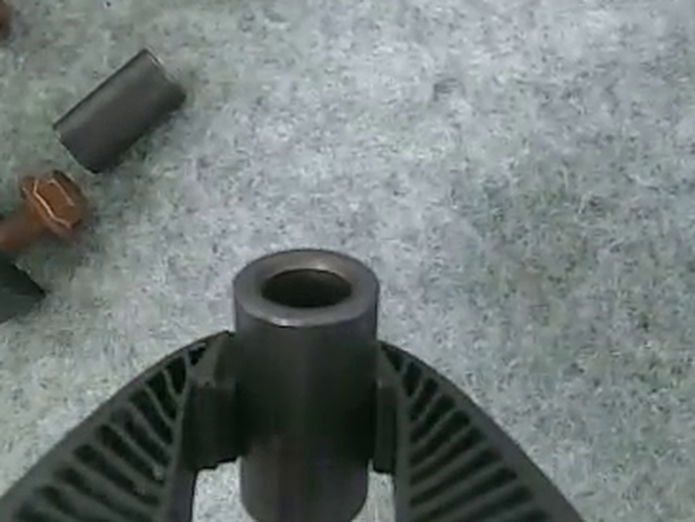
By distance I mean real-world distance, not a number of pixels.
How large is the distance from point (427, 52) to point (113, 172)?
96 millimetres

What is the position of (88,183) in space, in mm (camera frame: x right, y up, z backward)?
(-74, 22, -247)

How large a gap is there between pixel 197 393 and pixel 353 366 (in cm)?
2.1

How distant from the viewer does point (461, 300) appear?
0.731 ft

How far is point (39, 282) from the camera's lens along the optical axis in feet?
0.792

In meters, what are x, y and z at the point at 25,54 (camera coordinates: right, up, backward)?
(-0.098, 0.063, -0.260)

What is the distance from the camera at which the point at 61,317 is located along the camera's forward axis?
0.781ft

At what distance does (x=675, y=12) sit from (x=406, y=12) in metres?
0.074

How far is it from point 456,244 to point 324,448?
11.6 cm

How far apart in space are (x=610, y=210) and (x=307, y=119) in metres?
0.086

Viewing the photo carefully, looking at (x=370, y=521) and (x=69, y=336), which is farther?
(x=69, y=336)

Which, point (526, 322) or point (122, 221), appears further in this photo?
point (122, 221)

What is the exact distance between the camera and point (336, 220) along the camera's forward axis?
0.764ft

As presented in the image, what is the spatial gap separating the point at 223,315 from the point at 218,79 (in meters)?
0.070

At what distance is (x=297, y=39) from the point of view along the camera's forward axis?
248mm

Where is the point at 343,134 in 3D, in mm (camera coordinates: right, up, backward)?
(-1, 35, -239)

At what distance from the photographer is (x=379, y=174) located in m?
0.234

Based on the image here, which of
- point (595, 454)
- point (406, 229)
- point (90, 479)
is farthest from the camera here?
point (406, 229)

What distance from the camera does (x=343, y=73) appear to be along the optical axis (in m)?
0.243

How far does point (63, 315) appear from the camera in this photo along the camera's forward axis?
0.238 metres

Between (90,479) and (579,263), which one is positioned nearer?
(90,479)

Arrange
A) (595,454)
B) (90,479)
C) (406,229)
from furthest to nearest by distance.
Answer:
(406,229) > (595,454) > (90,479)

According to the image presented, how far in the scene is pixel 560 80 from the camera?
23.3 centimetres
